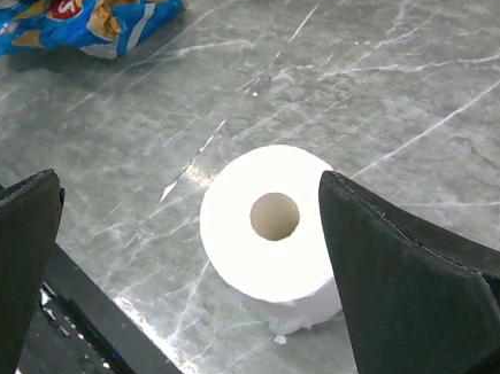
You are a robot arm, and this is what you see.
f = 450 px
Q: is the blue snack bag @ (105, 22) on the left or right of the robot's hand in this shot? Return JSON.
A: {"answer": "left"}
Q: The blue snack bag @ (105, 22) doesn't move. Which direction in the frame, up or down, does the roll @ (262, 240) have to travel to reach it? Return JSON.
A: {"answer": "up"}
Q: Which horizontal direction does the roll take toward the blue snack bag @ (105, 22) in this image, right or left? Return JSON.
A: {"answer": "left"}
